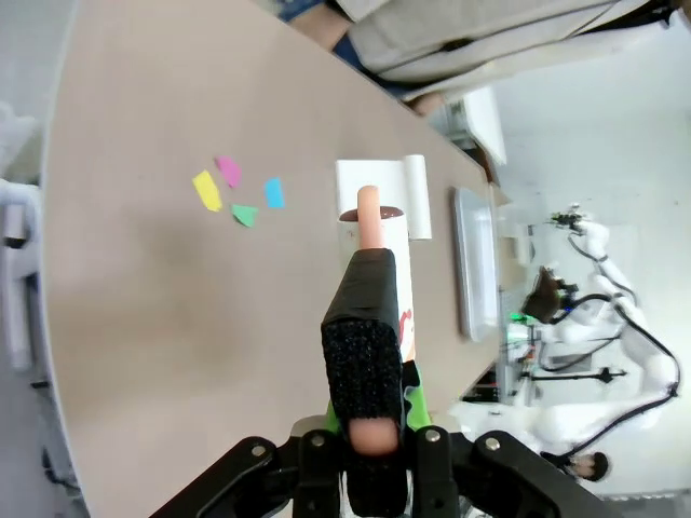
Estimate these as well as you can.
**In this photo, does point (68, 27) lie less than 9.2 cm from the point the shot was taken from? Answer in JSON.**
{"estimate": false}

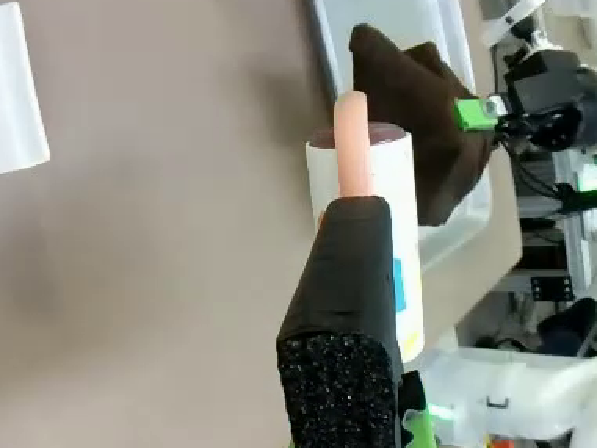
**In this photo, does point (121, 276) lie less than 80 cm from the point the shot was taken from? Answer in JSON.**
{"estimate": true}

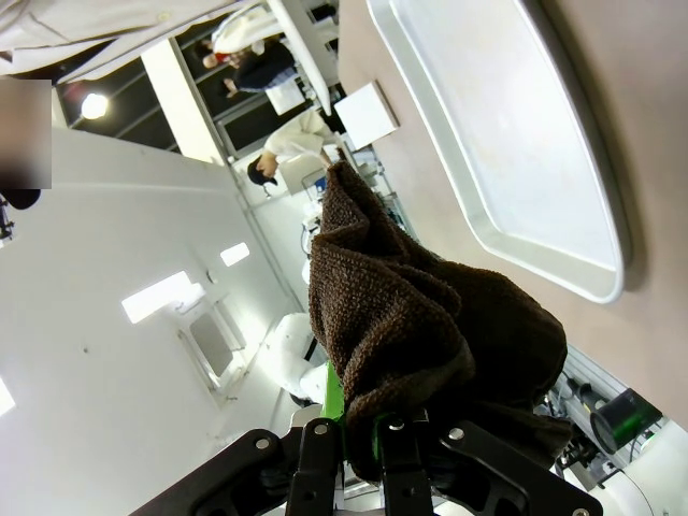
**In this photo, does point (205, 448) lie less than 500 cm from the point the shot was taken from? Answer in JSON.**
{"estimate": true}

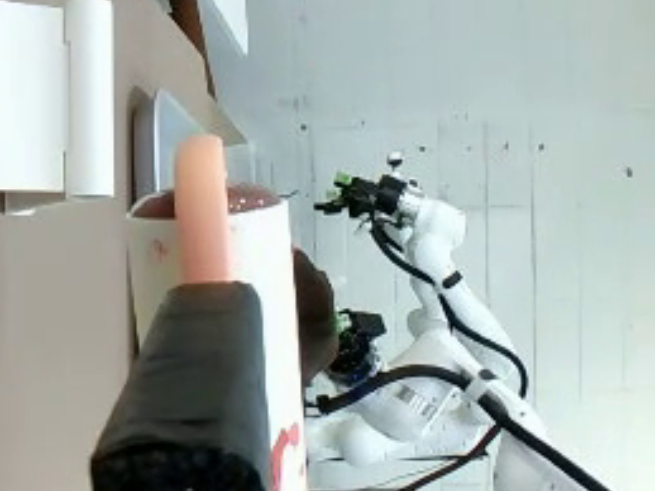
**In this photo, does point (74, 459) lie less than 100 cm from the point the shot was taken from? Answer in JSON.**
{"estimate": true}

